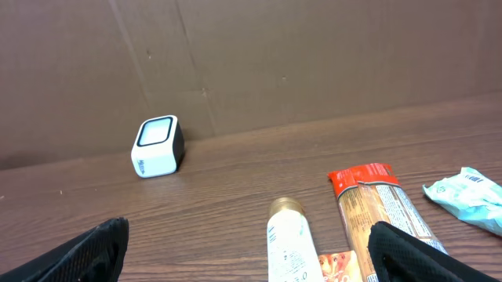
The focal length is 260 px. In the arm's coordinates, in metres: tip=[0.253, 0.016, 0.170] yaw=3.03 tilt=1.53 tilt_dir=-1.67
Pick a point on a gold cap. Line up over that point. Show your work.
Gold cap: at (285, 203)
Spot straight below the gripper: below the picture
Offset right in the picture ≈ 0.016 m
Offset up in the picture ≈ 0.167 m
Picture right, in the arm's axes = (cos(yaw), sin(yaw)) = (cos(3.03), sin(3.03)) = (-0.994, 0.111)
Picture up, in the arm's axes = (-sin(yaw), cos(yaw)) = (-0.111, -0.994)
Move = offset right × picture right + offset up × picture up = 0.016 × (-0.994, 0.111) + 0.167 × (-0.111, -0.994) = (-0.034, -0.164) m
Goal = tip + move = (0.253, 0.016) + (-0.034, -0.164) = (0.219, -0.148) m
Distance to move = √((-0.034)² + (-0.164)²) = 0.167 m
Already lined up (within 0.02 m)? 0.167 ≥ 0.02, so no
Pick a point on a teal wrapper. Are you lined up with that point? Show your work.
Teal wrapper: at (466, 193)
Spot straight below the gripper: below the picture
Offset right in the picture ≈ 0.218 m
Offset up in the picture ≈ 0.160 m
Picture right, in the arm's axes = (cos(yaw), sin(yaw)) = (cos(3.03), sin(3.03)) = (-0.994, 0.111)
Picture up, in the arm's axes = (-sin(yaw), cos(yaw)) = (-0.111, -0.994)
Move = offset right × picture right + offset up × picture up = 0.218 × (-0.994, 0.111) + 0.160 × (-0.111, -0.994) = (-0.234, -0.135) m
Goal = tip + move = (0.253, 0.016) + (-0.234, -0.135) = (0.019, -0.119) m
Distance to move = √((-0.234)² + (-0.135)²) = 0.270 m
Lined up (within 0.02 m)? 0.270 ≥ 0.02, so no
